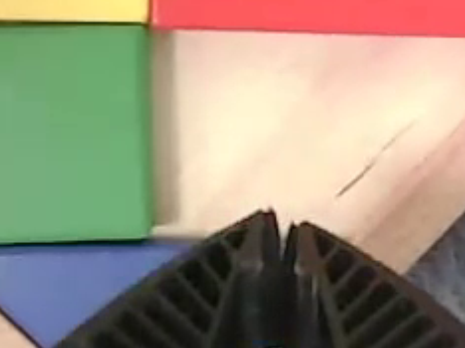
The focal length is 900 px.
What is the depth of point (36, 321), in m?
0.16
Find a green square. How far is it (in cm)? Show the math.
Position in the image: (38, 110)
Edge pixels: (35, 25), (41, 242)
Size in pixels = √((41 - 35)² + (242 - 25)²) = 217 px
Actual size ≈ 3.7 cm
Distance = focal length × actual size / size in pixels = 900 × 3.7 / 217 = 15.3 cm
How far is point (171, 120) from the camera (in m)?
0.16
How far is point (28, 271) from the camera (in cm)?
15.5
